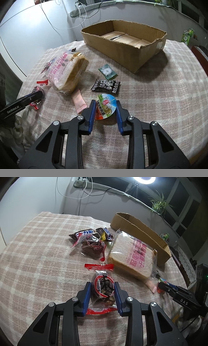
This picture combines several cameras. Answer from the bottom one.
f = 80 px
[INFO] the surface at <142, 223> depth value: 13.0 inches
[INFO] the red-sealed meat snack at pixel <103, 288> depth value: 4.1 inches
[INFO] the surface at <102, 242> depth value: 6.2 inches
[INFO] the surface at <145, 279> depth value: 5.8 inches
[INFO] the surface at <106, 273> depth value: 4.7 inches
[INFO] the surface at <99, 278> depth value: 4.3 inches
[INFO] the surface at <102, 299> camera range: 4.0 inches
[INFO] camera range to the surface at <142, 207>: 21.4 inches
